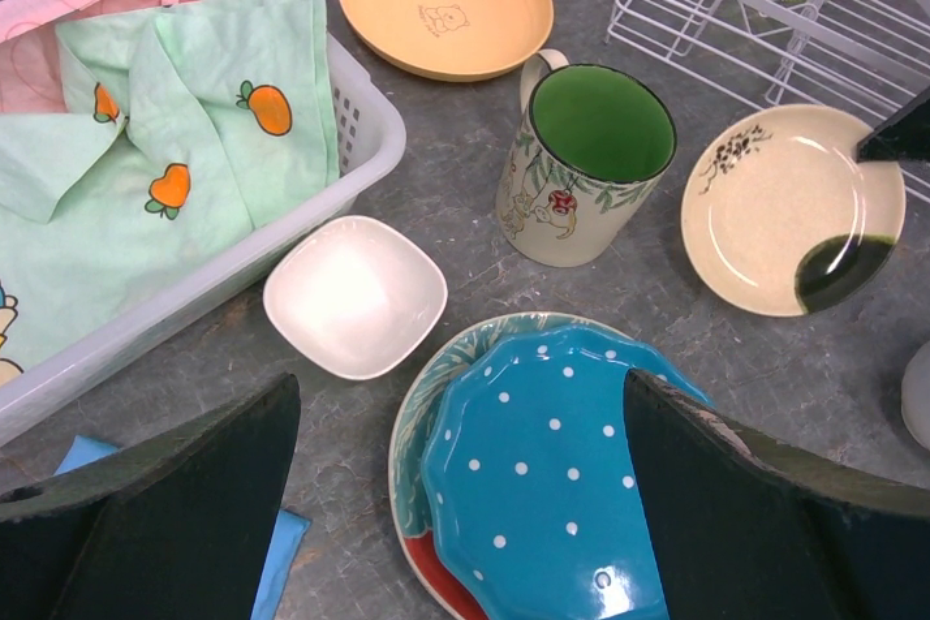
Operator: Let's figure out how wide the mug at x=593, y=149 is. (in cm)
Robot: Approximately 9.6 cm
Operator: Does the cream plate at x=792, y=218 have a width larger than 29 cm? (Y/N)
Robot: N
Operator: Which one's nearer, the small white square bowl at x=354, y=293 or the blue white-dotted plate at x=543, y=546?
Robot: The blue white-dotted plate
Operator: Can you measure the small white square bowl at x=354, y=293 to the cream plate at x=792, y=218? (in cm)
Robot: Approximately 32.6 cm
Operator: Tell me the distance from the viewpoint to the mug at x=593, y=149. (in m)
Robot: Approximately 0.432 m
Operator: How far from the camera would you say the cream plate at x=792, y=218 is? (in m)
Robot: Approximately 0.417 m
